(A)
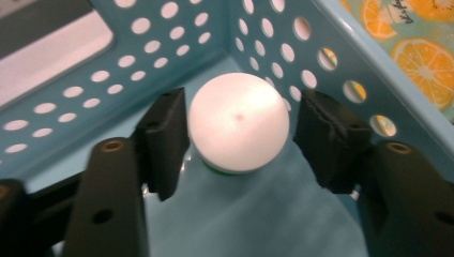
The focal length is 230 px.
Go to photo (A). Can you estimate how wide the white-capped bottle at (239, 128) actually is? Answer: 3.9cm wide.
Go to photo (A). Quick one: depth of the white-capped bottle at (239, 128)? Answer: Maybe 8.9cm.
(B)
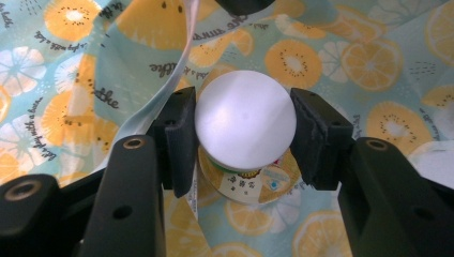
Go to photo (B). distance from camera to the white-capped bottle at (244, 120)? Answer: About 8.4cm.
